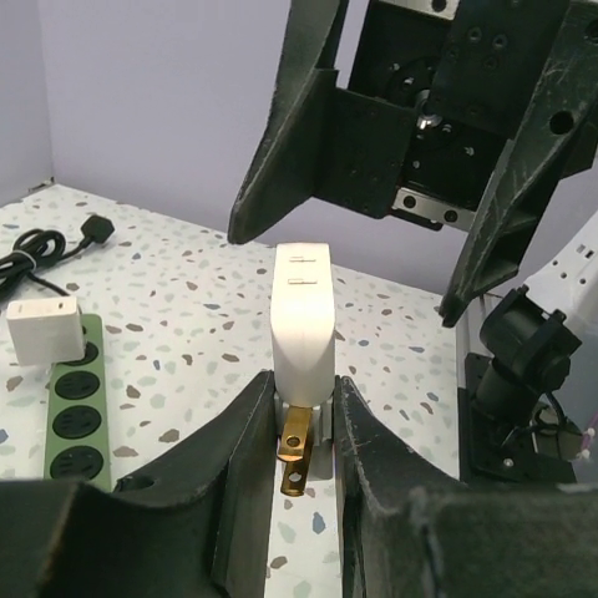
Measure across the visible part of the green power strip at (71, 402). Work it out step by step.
Physical size ≈ 4.5 cm
Edge pixels: (49, 402), (105, 402)
Apparent size = 105 - 49 = 56 px
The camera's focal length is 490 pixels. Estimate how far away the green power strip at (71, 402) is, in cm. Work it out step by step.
Depth = focal length * physical size / apparent size = 490 * 4.5 / 56 = 39.4 cm
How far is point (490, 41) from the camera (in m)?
0.18
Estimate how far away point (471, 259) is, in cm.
15.0
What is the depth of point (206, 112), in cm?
75.5
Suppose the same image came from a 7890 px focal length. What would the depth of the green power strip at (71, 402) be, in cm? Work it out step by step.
Depth = focal length * physical size / apparent size = 7890 * 4.5 / 56 = 634.0 cm
